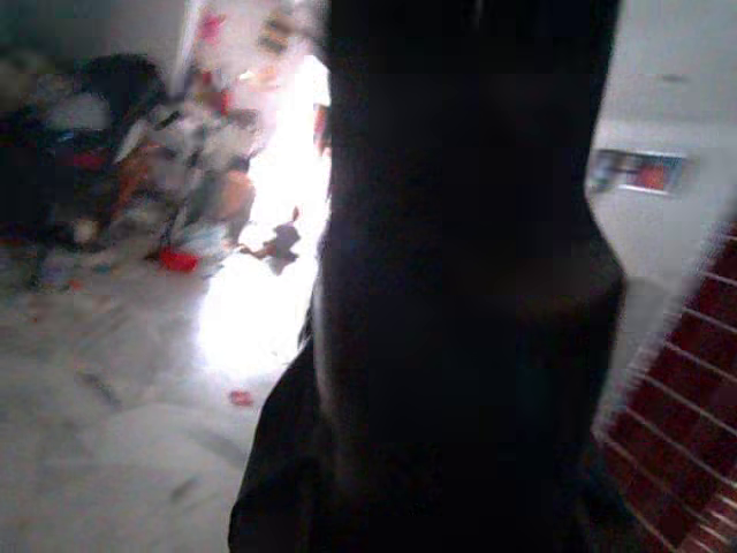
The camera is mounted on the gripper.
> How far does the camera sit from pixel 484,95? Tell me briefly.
Depth: 6.6 cm.
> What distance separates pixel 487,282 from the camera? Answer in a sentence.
I'd say 6.3 cm.
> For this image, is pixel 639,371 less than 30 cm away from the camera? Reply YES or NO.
NO
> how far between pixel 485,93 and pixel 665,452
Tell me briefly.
About 66.1 cm apart.
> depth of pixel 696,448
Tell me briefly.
54.7 cm from the camera.
